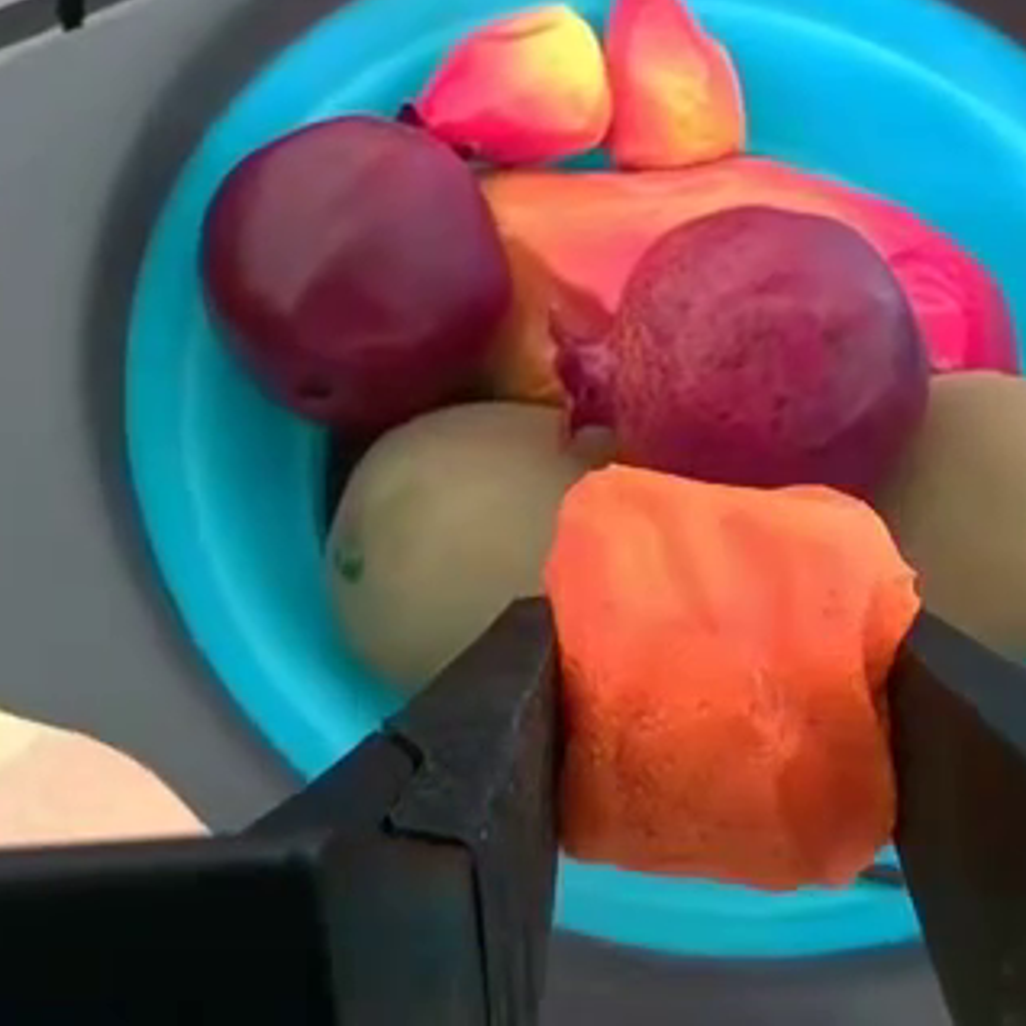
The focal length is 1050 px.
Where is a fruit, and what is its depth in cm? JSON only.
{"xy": [353, 269], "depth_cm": 14.8}
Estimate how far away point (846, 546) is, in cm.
9.5
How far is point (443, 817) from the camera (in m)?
0.06
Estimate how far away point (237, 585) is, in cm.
14.3
